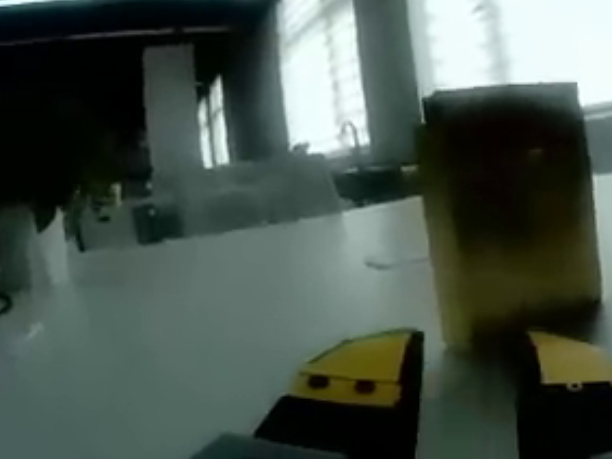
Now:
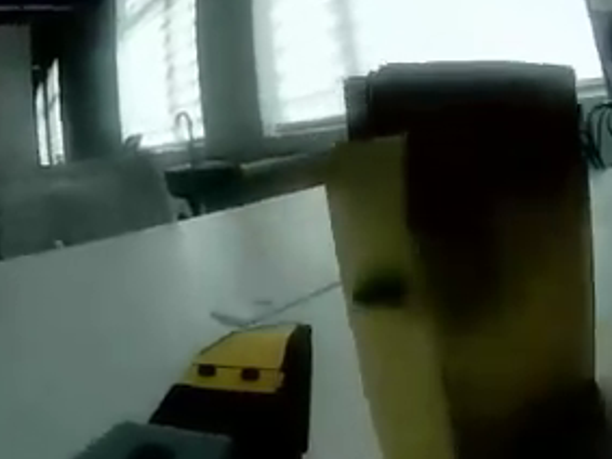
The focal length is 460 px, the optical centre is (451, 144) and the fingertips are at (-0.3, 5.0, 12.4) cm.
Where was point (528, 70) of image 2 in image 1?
[544, 89]
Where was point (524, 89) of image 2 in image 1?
[538, 106]
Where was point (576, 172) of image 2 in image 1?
[584, 177]
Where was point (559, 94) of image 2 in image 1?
[564, 108]
